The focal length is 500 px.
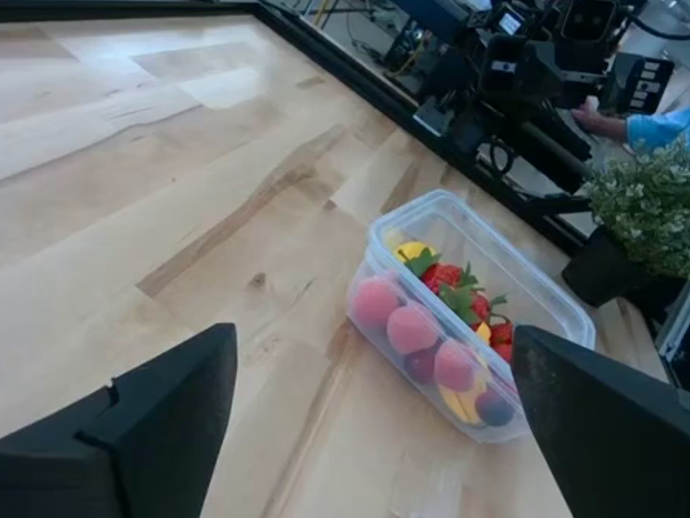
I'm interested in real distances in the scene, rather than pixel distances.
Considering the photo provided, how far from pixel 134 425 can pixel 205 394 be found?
0.077ft

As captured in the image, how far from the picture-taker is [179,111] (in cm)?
45.0

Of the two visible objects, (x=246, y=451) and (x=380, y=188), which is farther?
(x=380, y=188)

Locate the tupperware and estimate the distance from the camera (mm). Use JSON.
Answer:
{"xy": [464, 329], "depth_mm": 305}

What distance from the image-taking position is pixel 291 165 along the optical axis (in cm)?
48.7

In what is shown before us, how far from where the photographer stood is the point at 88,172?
0.334m

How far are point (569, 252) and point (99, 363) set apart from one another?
720 mm

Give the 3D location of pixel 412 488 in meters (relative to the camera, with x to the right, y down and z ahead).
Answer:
(0.040, 0.138, 0.300)

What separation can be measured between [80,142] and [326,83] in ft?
1.367

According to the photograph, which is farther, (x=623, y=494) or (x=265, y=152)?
(x=265, y=152)

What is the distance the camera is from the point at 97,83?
1.345ft

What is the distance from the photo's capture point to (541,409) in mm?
95

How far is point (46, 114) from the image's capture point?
0.352 metres

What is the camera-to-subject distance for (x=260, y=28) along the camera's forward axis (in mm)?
694

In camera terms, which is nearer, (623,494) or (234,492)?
(623,494)

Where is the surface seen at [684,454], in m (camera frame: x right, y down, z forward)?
(0.042, 0.024, 0.062)

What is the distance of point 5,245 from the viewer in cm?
26.3

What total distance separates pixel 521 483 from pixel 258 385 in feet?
0.666
